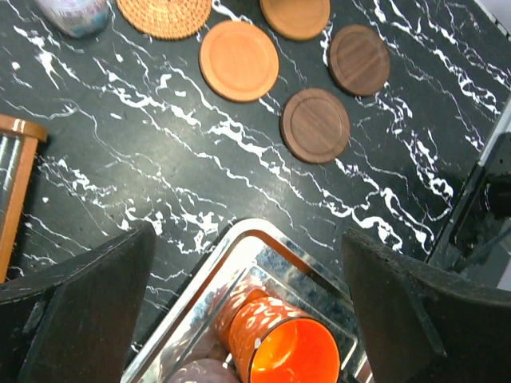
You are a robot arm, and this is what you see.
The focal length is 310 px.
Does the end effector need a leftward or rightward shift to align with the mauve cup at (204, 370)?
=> It's left for the mauve cup at (204, 370).
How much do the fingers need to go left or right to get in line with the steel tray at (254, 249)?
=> Roughly 0.6 cm to the right.
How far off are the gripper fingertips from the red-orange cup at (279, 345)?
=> Looks like 23.9 cm.
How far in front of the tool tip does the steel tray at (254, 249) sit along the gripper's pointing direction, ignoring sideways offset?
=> About 9.4 cm.
